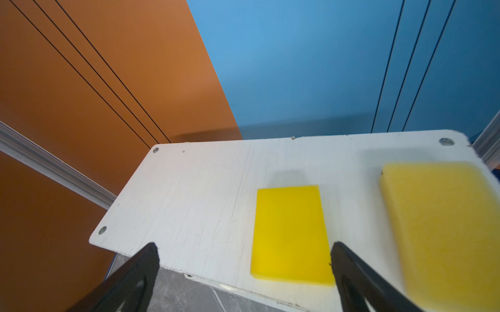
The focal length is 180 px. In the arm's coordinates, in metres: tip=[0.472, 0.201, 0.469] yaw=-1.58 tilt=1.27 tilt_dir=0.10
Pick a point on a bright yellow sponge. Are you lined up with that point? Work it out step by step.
Bright yellow sponge: at (291, 232)
Going straight down, the gripper lands at: (281, 290)
Gap right in the image ≈ 0.020 m
Gap up in the image ≈ 0.039 m
Image right, in the arm's axes = (cos(yaw), sin(yaw)) = (cos(-1.58), sin(-1.58)) = (-0.009, -1.000)
Image up, in the arm's axes = (-sin(yaw), cos(yaw)) = (1.000, -0.009)
Move = gap right · image right + gap up · image up = 0.020 · (-0.009, -1.000) + 0.039 · (1.000, -0.009) = (0.039, -0.020) m
New position = tip + move = (0.472, 0.201) + (0.039, -0.020) = (0.511, 0.181) m
Distance to move = √(0.039² + (-0.020)²) = 0.044 m
Lined up (within 0.02 m)? 0.044 ≥ 0.02, so no
